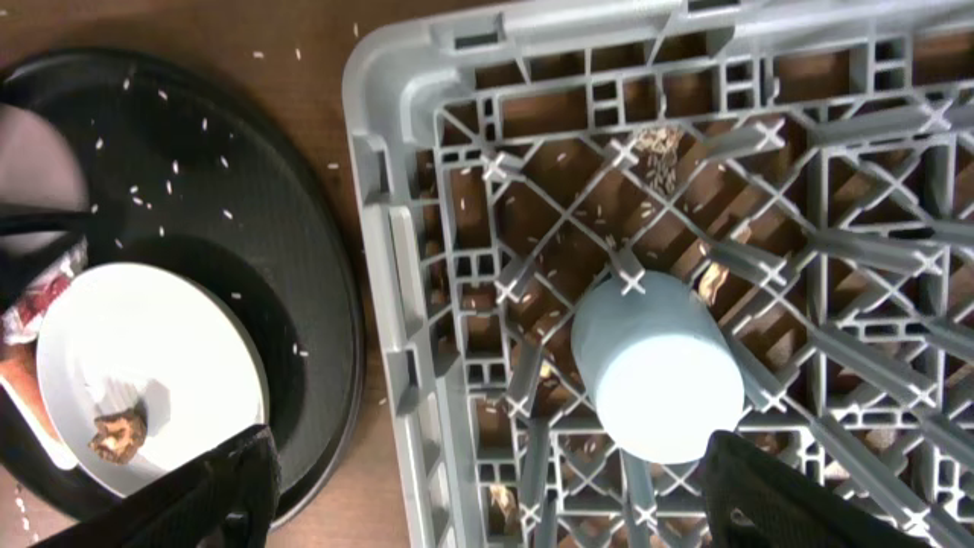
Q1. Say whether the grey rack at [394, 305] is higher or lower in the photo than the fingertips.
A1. Higher

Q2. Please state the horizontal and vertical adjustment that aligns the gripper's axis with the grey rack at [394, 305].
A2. Left 40 mm; down 35 mm

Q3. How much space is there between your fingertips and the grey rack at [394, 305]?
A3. 136 mm

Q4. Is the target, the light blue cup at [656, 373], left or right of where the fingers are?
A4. Right

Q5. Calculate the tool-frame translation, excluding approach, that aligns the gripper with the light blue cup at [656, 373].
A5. Right 67 mm; down 45 mm

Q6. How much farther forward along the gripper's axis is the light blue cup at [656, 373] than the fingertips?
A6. 87 mm

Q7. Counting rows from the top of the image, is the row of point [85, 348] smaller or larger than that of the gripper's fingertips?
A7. Smaller

